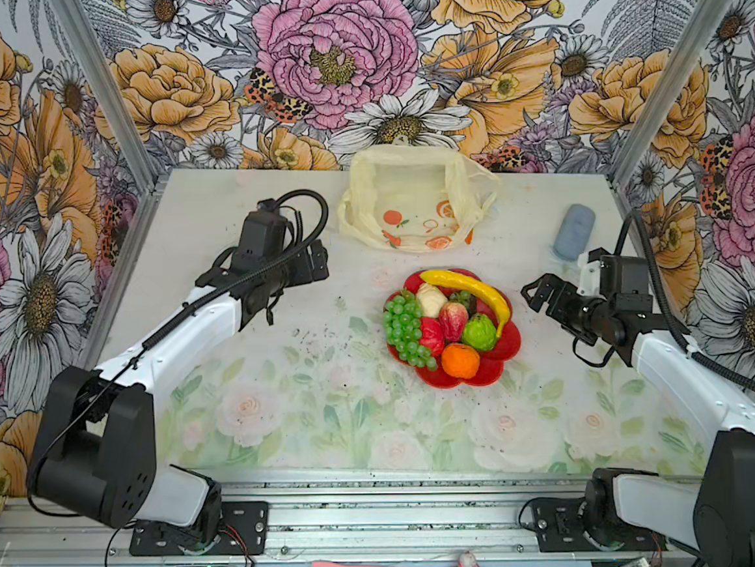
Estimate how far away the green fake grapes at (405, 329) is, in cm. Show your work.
Edges: (395, 293), (415, 365)
True span: about 13.6 cm
Span in the image = sqrt((415 - 395)^2 + (365 - 293)^2) = 75 px
Focal length: about 490 px
Depth = focal length * true span / span in the image = 490 * 13.6 / 75 = 88.9 cm
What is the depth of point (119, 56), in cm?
102.4
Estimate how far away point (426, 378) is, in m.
0.862
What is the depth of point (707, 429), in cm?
48.7
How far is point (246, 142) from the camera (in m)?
1.200
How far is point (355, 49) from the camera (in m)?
1.011
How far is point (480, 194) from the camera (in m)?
1.170
